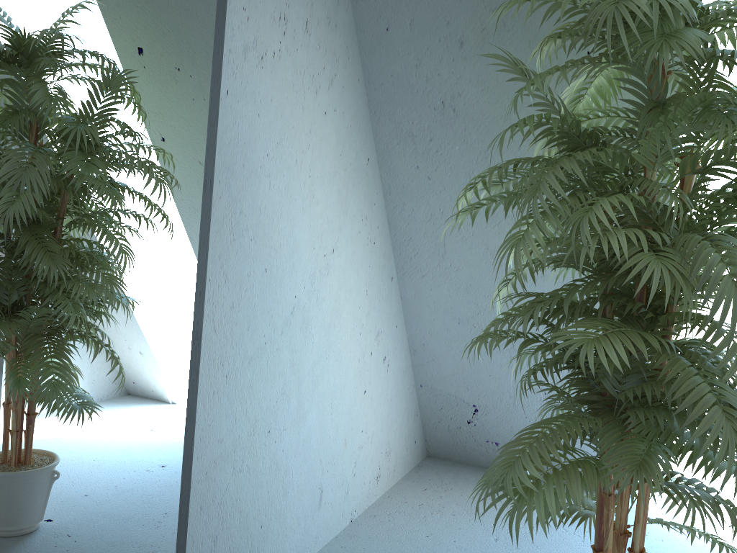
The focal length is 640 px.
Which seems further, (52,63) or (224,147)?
(224,147)

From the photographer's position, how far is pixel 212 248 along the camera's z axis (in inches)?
65.5

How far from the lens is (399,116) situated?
2.48 meters

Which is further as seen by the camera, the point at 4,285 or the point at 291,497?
the point at 291,497

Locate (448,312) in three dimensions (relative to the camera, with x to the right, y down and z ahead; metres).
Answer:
(0.38, 0.17, 3.01)

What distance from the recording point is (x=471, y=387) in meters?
3.26

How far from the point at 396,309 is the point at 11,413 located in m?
2.01

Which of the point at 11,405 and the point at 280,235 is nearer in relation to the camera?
the point at 11,405

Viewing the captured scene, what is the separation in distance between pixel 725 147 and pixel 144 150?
133cm

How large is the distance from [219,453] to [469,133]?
1.46 meters

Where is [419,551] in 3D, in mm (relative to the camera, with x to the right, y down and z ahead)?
(203, 1085, 2516)

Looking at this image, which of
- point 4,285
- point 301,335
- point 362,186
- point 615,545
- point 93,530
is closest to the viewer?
point 4,285

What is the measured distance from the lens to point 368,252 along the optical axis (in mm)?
2648

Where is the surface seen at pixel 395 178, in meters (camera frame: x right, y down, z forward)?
(0.11, -0.41, 2.67)

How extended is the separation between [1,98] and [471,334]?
2.32m

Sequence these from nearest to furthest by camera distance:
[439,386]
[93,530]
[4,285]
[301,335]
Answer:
[4,285], [93,530], [301,335], [439,386]

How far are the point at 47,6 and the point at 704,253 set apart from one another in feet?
4.25

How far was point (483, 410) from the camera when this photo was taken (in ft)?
11.0

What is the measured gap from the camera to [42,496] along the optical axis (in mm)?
1255

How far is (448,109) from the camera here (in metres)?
2.39

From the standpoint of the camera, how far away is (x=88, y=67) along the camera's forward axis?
1.26 metres

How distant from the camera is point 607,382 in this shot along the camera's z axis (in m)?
1.53

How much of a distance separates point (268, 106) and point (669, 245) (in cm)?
114
